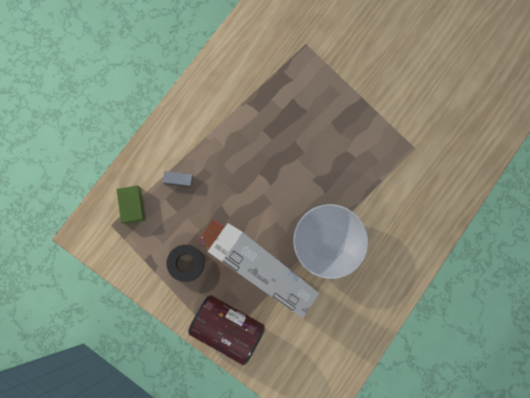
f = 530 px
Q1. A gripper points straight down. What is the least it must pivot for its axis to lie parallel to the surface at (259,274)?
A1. 44°

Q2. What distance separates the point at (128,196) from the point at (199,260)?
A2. 0.166 m

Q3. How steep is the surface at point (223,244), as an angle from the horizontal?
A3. 44°

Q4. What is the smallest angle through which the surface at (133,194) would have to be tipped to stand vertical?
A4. 89°

